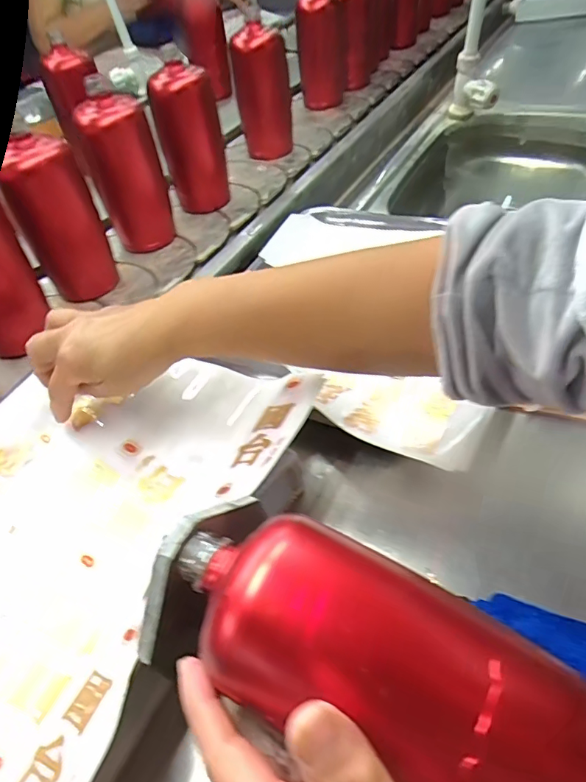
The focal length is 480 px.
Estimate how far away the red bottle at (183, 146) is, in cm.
66.1
